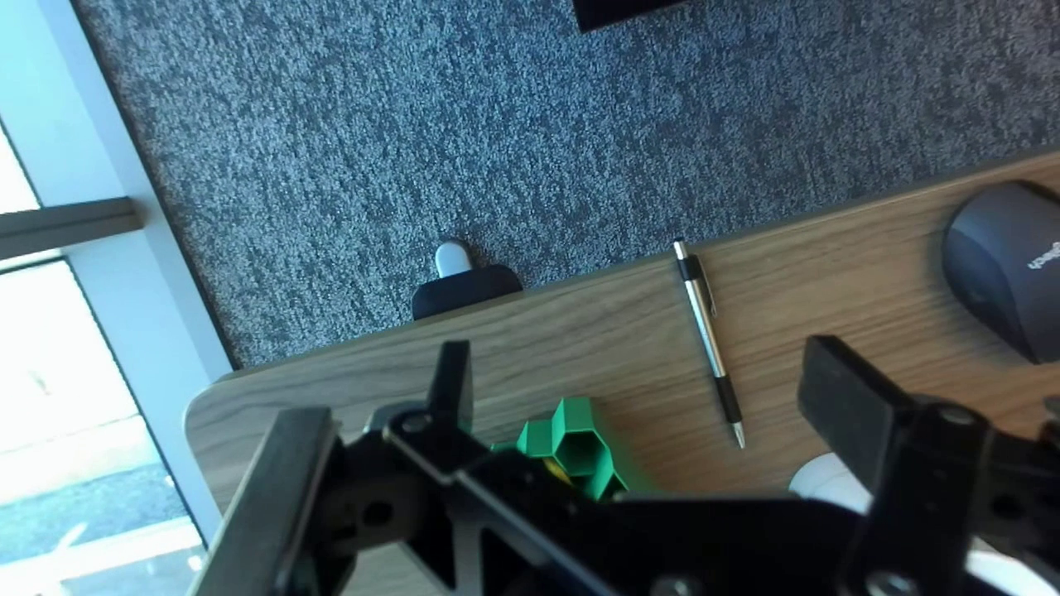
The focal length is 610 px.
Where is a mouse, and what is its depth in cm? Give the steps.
Location: (1006, 264)
Edge pixels: (1000, 183), (1000, 338)
Span in pixels = 338 − 183 = 155 px
Real span ≈ 7.8 cm
Distance = focal length × real span ÷ span in pixels = 610 × 7.8 ÷ 155 = 30.7 cm
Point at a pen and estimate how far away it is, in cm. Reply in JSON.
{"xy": [706, 331], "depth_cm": 32.9}
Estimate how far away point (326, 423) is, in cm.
11.2
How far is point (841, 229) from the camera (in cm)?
31.8
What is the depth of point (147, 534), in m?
1.252
